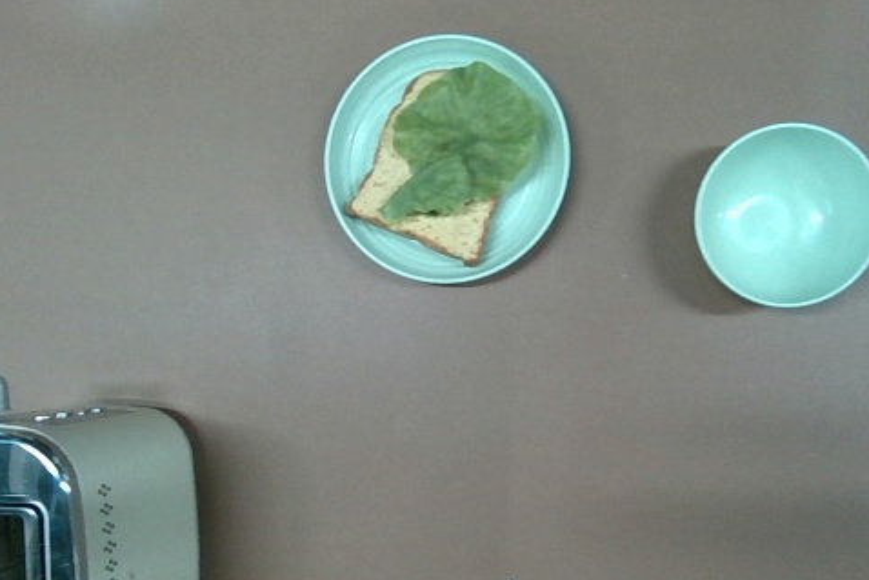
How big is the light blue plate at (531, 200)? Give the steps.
Physical size: about 19.9 cm
Edge pixels: (391, 270), (503, 48)
Size in the image = sqrt((503 - 391)^2 + (270 - 48)^2) = 249 px
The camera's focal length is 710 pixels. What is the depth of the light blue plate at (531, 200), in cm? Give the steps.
Distance = focal length * physical size / size in the image = 710 * 19.9 / 249 = 56.7 cm
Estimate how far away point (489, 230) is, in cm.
58.2
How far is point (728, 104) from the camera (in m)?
0.564
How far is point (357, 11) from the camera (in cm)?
58.8
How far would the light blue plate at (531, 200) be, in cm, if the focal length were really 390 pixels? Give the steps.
Distance = focal length * physical size / size in the image = 390 * 19.9 / 249 = 31.2 cm
